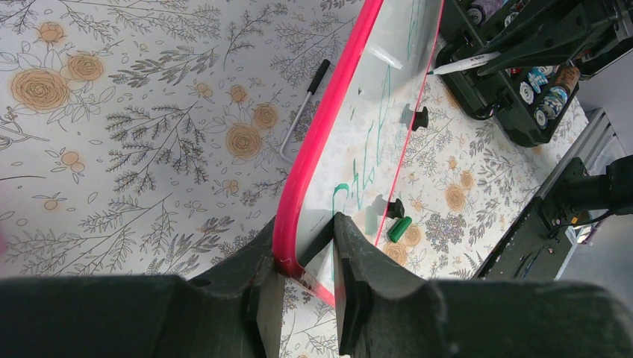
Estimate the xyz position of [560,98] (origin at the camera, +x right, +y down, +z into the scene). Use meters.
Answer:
(0.440, -0.153, 0.575)

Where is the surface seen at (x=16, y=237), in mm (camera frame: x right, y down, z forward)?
(-242, 44, 255)

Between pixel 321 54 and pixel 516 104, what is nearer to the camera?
pixel 321 54

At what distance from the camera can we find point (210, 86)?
346mm

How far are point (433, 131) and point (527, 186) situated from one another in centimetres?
23.7

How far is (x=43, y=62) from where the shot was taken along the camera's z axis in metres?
0.28

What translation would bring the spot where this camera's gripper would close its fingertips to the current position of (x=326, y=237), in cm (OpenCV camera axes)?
(0.6, 0.4, -1.5)

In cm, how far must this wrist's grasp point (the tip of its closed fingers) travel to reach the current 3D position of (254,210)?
20.7

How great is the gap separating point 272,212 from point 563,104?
574 mm

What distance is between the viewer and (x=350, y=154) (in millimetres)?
142

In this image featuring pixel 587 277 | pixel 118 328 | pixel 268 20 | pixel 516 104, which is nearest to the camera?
pixel 118 328

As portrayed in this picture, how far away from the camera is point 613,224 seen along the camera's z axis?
2.246ft

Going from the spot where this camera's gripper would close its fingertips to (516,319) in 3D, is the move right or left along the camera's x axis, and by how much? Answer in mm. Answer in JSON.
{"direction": "right", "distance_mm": 22}

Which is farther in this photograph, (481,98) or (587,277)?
(587,277)

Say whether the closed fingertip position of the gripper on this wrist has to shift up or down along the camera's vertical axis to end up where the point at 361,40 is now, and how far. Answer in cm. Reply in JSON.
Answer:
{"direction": "up", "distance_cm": 7.0}

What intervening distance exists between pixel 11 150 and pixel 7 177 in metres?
0.02

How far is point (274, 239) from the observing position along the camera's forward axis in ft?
0.32

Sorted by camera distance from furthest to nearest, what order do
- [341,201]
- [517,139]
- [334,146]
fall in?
[517,139] → [341,201] → [334,146]

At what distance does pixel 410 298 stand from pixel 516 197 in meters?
0.61

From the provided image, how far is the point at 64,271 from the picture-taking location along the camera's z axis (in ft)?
0.87

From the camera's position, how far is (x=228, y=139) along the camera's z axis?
34.5cm

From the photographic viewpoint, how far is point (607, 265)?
647 mm

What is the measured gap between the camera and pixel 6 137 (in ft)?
0.86

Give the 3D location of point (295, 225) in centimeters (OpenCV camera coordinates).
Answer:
(-0.7, 1.3, 9.6)

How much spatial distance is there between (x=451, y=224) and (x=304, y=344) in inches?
10.84

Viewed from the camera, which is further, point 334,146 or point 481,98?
point 481,98

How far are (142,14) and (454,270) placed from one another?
50.2 centimetres
